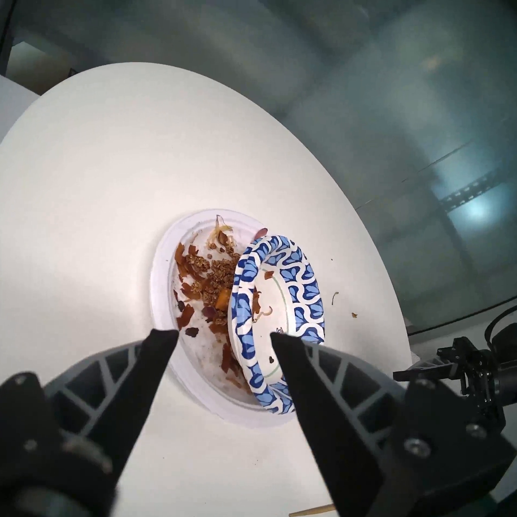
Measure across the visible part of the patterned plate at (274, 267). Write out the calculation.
True span ≈ 17.0 cm
Edge pixels: (272, 412), (281, 236)
Span in pixels = √((281 − 272)² + (412 − 236)²) = 176 px
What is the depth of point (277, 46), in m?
0.646
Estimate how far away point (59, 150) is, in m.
0.248
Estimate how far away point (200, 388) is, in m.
0.220
